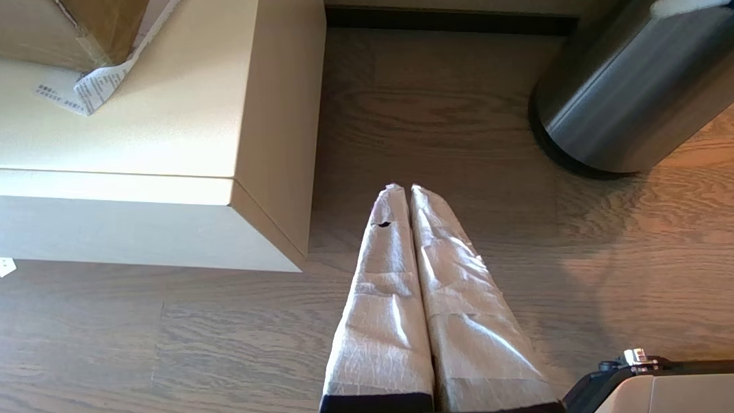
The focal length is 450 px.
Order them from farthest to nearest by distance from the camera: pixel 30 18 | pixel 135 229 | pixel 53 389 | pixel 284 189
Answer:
pixel 53 389, pixel 284 189, pixel 135 229, pixel 30 18

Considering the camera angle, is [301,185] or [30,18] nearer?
[30,18]

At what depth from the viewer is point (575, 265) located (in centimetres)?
69.4

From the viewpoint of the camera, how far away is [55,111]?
31.5 centimetres

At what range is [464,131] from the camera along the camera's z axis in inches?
30.35

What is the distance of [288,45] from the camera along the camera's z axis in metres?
0.432

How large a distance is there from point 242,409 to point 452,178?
0.485 m

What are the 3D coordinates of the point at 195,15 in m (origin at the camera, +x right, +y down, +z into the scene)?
(-0.126, -0.141, 0.331)

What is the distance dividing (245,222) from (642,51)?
0.464m

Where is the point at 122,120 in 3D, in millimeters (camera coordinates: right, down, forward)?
(-170, -60, 309)

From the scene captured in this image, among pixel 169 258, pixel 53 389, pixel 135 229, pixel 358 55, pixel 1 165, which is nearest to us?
pixel 1 165

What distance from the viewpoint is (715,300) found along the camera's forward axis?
2.199 feet

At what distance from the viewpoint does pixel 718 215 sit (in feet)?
2.332

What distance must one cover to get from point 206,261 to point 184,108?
0.776ft

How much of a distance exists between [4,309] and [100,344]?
174mm

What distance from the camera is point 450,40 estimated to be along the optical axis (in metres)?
0.824

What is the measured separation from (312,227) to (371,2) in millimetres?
395

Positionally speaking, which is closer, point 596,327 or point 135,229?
point 135,229

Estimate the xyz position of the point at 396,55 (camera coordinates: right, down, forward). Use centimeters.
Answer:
(5.4, -27.4, 81.8)

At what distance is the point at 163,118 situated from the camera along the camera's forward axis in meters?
0.307

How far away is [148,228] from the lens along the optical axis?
0.360 meters

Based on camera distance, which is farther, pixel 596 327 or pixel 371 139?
pixel 371 139

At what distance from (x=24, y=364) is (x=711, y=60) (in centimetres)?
98.2
